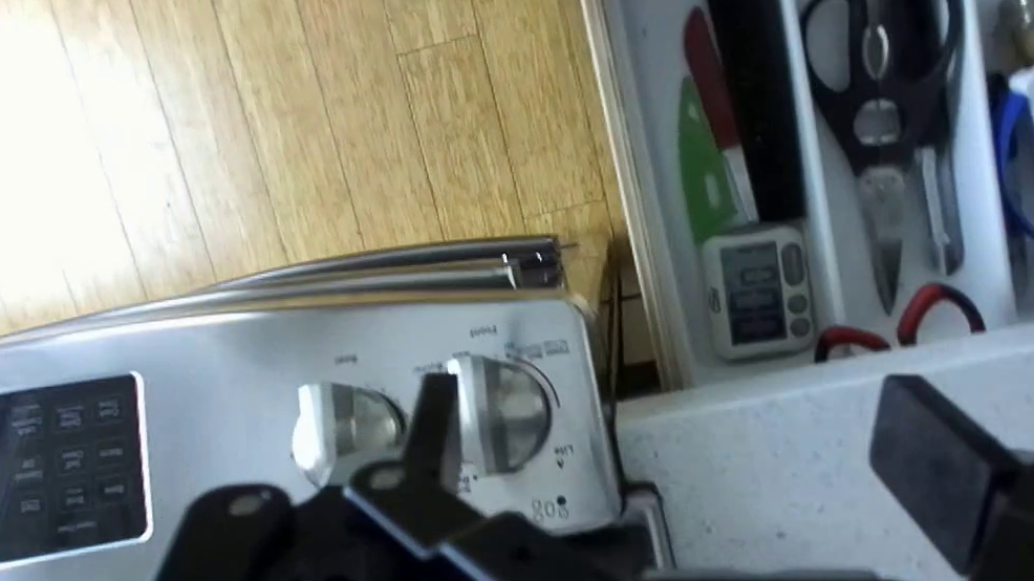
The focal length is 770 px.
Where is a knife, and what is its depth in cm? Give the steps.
Position in the image: (698, 48)
Edge pixels: (689, 13), (752, 222)
Apparent size = sqrt((752 - 689)^2 + (222 - 13)^2) = 218 px
Physical size: about 13.3 cm
Depth = focal length * physical size / apparent size = 770 * 13.3 / 218 = 47.0 cm
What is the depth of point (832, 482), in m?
0.35
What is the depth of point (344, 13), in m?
1.26
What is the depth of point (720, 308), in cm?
48.6
